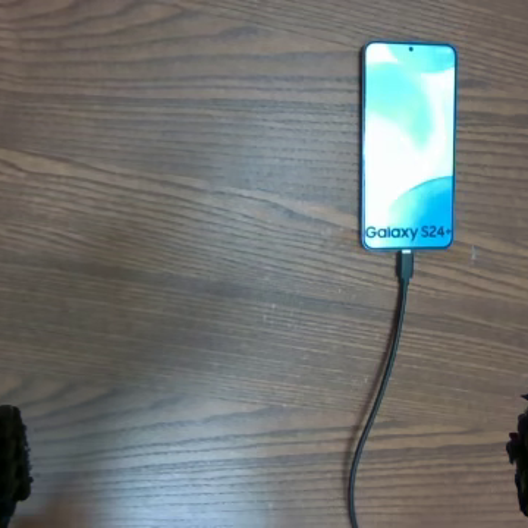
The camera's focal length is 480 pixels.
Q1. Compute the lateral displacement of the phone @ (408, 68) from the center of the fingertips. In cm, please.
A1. Right: 11.5 centimetres.

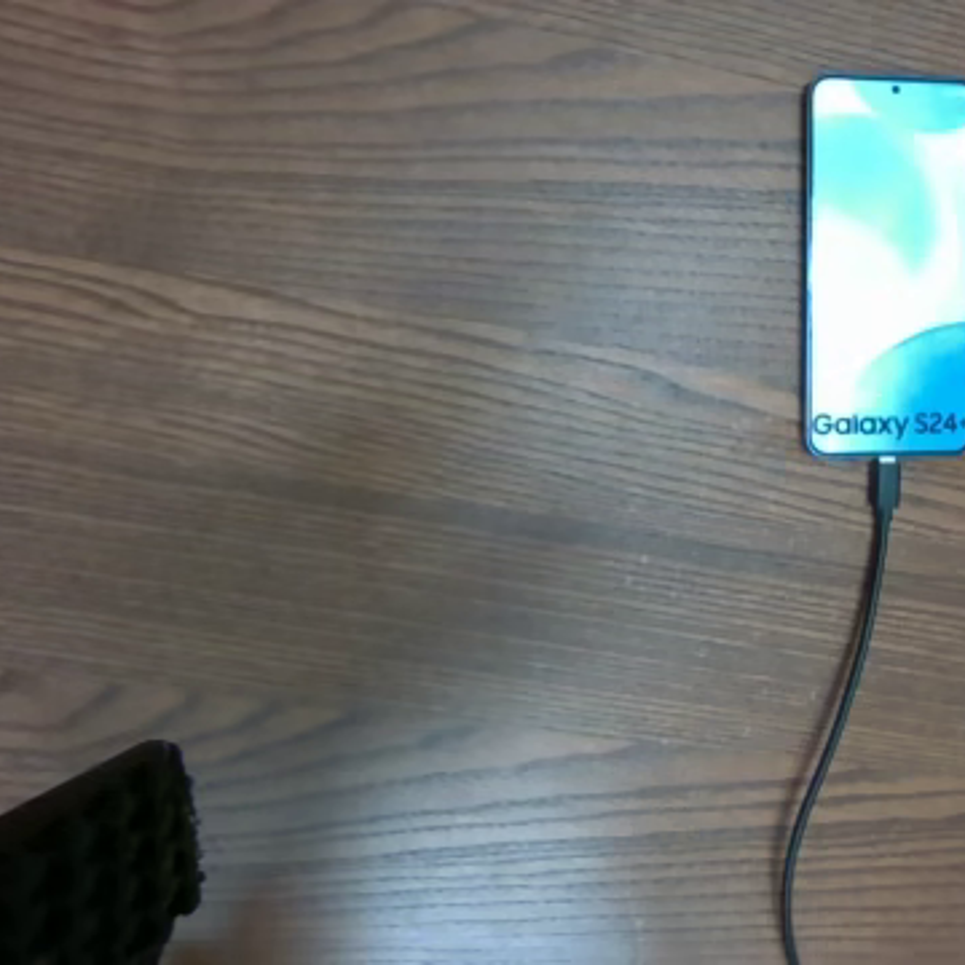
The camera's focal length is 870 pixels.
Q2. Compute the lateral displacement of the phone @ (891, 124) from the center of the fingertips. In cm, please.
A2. Right: 11.5 centimetres.

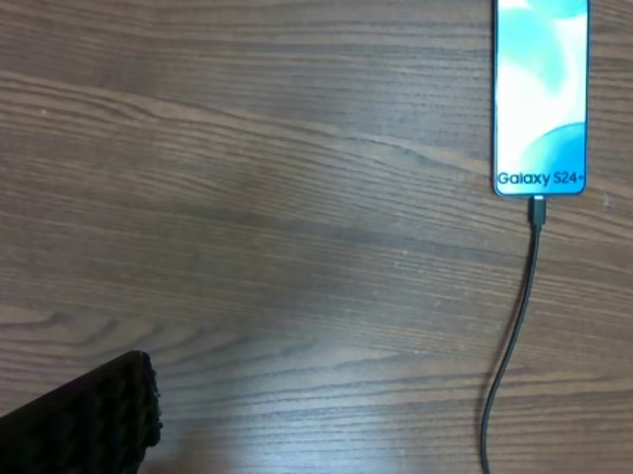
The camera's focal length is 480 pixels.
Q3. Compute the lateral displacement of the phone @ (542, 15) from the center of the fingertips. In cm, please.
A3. Right: 11.7 centimetres.

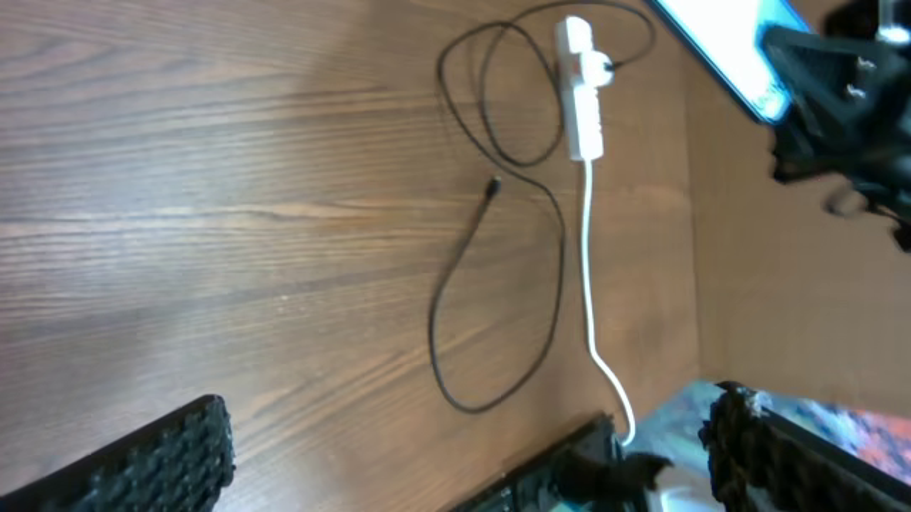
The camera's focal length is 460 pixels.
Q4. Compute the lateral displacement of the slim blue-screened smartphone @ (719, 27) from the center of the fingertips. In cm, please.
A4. Right: 15.5 centimetres.

